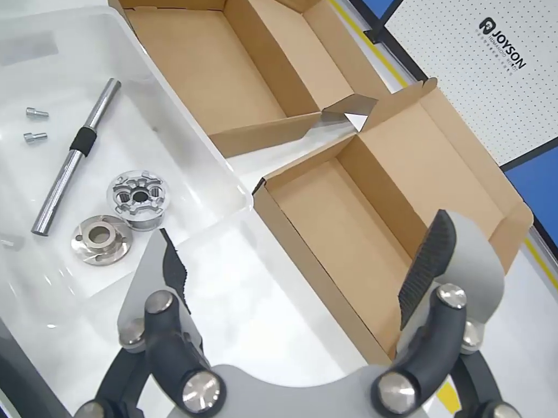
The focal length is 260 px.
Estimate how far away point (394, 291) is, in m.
0.43
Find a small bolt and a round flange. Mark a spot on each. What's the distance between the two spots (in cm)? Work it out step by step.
Small bolt: at (30, 137), depth ≈ 27.8 cm
Round flange: at (102, 239), depth ≈ 28.0 cm
Gap across the image ≈ 14.3 cm
Depth gap = 28.0 - 27.8 = 0.2 cm
Distance = √(gap across the image² + depth gap²) = √(14.3² + 0.2²) = 14.3 cm
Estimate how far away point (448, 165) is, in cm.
52.0
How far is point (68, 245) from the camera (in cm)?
26.5
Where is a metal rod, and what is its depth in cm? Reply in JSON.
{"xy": [44, 217], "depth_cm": 25.9}
